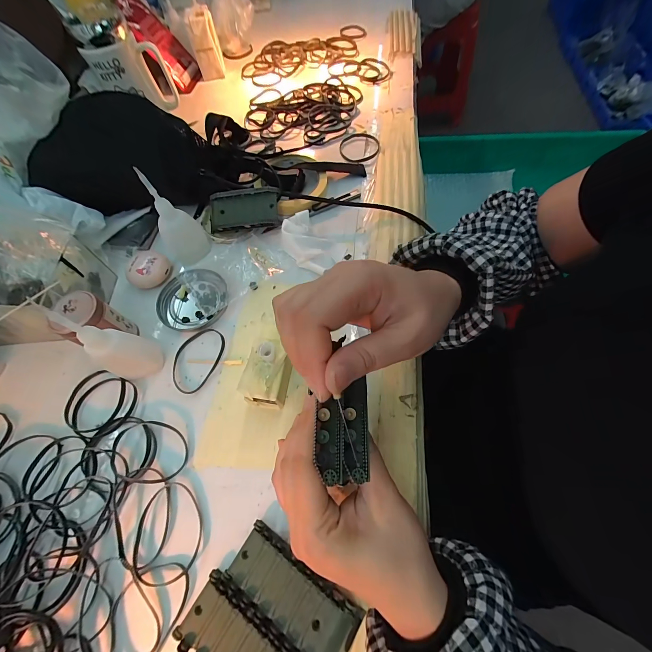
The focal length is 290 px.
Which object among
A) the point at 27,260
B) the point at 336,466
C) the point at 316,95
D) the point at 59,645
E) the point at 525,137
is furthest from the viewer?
the point at 525,137

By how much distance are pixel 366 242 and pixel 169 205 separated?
224mm

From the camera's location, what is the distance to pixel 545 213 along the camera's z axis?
0.920 ft

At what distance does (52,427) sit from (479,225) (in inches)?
18.05

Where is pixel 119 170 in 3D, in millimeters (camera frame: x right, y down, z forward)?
(-257, -193, 365)

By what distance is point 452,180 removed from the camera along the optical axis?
731mm

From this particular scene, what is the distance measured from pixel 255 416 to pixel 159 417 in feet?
0.312

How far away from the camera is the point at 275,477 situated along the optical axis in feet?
0.692

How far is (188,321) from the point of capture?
328 mm

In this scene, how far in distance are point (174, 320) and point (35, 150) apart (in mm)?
259

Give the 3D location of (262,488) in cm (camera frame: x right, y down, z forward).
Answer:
(-5.4, 13.9, 25.1)

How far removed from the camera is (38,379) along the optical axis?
0.311 metres

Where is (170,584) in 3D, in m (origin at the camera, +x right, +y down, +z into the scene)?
(-0.118, 0.196, 0.223)

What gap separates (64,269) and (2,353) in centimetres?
12.6

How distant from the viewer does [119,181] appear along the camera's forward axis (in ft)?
1.229

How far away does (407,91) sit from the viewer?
506 millimetres

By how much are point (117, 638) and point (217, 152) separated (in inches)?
18.73

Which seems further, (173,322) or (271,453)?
(173,322)

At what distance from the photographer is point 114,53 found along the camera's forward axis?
1.308ft

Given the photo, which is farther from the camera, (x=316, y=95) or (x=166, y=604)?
(x=316, y=95)

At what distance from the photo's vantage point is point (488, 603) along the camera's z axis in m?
0.164

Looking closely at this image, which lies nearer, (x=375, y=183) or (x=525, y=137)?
(x=375, y=183)

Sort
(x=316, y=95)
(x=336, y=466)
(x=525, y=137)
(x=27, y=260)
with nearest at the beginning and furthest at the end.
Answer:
(x=336, y=466), (x=27, y=260), (x=316, y=95), (x=525, y=137)
